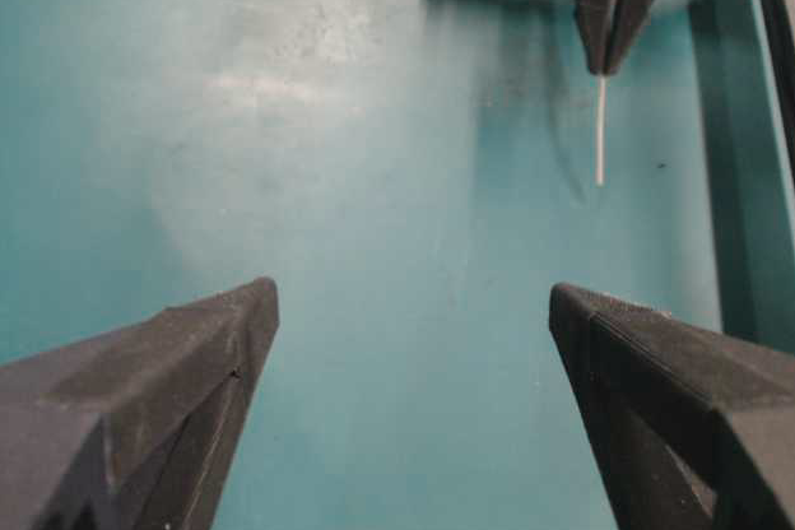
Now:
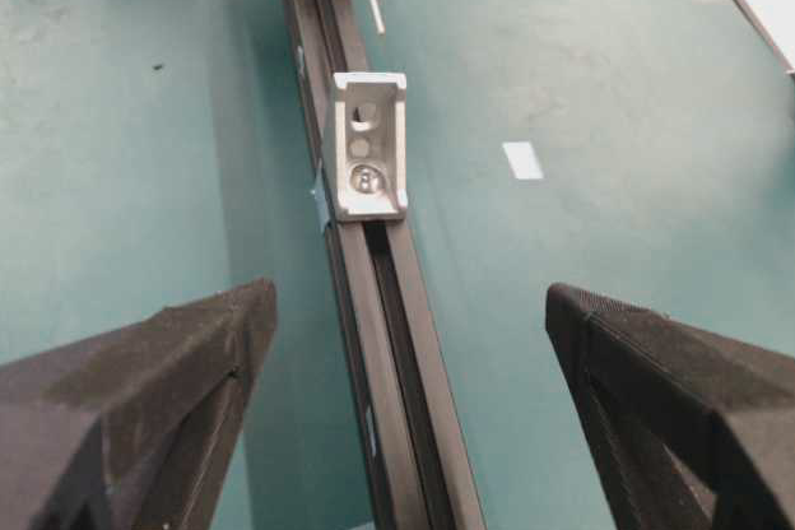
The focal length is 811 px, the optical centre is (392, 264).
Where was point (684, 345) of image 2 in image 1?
on the gripper
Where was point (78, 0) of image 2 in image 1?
[596, 93]
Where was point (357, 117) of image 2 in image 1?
out of view
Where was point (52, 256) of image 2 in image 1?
hidden
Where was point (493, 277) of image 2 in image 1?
out of view
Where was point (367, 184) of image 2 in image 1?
out of view
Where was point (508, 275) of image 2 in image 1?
out of view
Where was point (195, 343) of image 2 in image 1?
on the gripper
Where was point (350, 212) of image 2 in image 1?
out of view
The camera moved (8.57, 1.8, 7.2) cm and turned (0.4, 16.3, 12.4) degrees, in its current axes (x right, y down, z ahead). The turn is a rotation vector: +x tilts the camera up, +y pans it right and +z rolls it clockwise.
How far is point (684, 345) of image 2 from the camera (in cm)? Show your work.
In image 1: it moves with the camera, so can't triangulate
Estimated depth ~ 11.7 cm
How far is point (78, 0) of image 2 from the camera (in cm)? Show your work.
In image 1: (596, 93)
Lens distortion: small
Corrected for the turn = (596, 93) rotated by (-0.4, -16.3, -12.4) degrees = (323, 89)
Shift in x = 323 - 78 = 245 px
Pixels from centre = 323 - 392 = -69 px
Depth = (focal length * move right - pixels from centre * move ahead) / shift = (811 * 8.57 - (-69) * 7.2) / 245 = (6950.27 - (-496.8)) / 245 = 7447.07 / 245 = 30.4 cm
